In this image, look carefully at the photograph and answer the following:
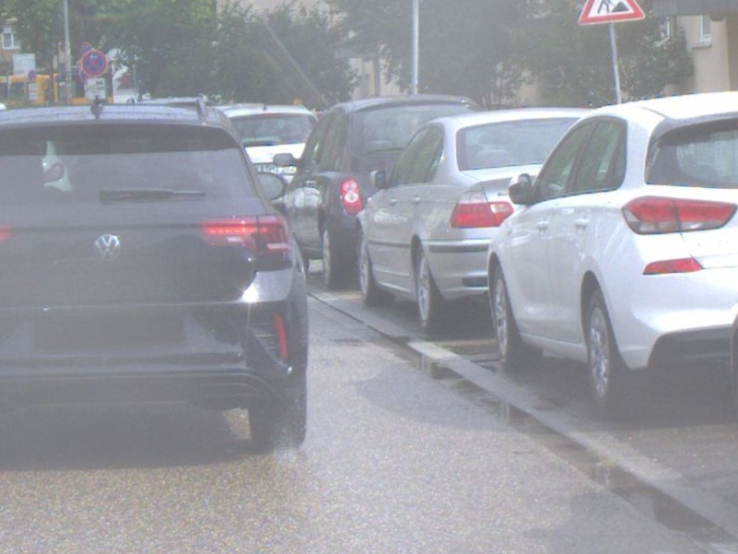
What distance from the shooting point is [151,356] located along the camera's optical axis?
12.8 m

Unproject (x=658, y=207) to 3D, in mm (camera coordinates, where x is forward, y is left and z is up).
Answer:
(14539, -1318, 315)

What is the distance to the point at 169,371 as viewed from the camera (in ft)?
42.1

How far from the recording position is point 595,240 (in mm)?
15293

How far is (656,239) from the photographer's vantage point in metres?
14.4

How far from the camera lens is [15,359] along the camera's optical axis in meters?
12.5

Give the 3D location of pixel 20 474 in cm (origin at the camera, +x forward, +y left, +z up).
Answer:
(1320, 146, -82)

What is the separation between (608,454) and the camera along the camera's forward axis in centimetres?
1401

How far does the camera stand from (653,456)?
1417cm

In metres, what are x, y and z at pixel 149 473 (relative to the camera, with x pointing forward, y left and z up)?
(13.09, 0.91, -0.81)

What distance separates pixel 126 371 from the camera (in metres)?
12.8

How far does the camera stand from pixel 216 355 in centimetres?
1285
